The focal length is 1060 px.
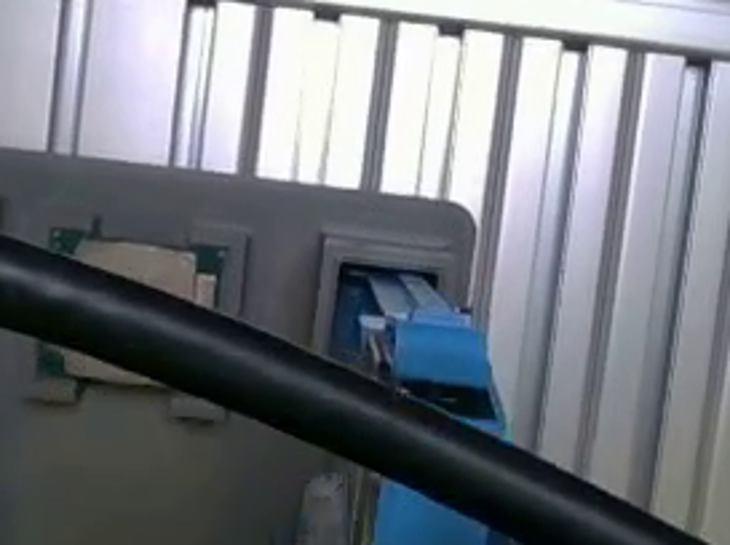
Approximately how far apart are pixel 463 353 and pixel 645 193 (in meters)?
0.185

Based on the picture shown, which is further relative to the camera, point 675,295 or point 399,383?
point 675,295

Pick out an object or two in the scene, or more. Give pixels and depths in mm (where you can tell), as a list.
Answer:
- disk [421,359]: 174 mm
- black cable [22,281]

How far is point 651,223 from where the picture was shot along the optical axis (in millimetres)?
342

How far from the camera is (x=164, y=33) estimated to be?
33.0 centimetres

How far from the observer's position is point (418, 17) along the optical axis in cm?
33.4

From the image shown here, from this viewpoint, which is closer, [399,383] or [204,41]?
[399,383]

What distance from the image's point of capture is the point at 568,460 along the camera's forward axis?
1.133ft

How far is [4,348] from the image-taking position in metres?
0.331

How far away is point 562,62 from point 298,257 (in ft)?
0.347

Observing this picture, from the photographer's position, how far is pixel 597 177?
34.0 cm

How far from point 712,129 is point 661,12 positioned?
0.041 metres

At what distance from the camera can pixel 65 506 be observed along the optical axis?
1.102ft

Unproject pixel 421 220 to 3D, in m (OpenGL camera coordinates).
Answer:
(0.018, 0.017, -0.333)

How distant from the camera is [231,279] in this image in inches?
12.63

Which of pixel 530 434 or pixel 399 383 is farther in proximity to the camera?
pixel 530 434

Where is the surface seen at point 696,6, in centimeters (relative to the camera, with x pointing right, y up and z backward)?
(10.7, 8.6, -33.8)

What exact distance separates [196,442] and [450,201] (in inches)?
4.36
